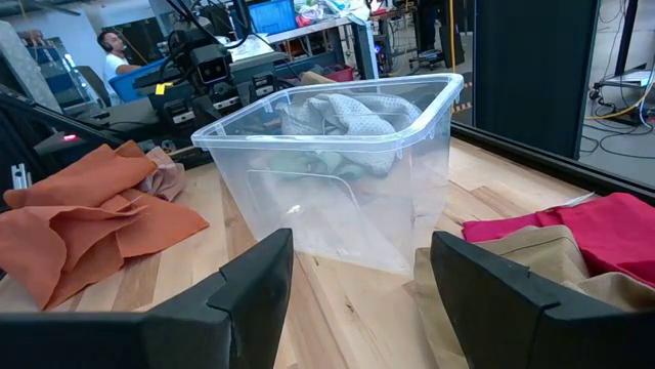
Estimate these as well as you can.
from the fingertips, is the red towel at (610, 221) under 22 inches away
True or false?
true

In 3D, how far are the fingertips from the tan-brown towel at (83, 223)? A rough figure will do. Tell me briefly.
Around 18 inches to the tan-brown towel at (83, 223).

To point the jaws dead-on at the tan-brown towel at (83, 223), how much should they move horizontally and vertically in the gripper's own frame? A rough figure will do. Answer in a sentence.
Go 13 inches left and 5 inches down.

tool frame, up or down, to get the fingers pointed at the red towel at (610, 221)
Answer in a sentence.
The gripper should go down.

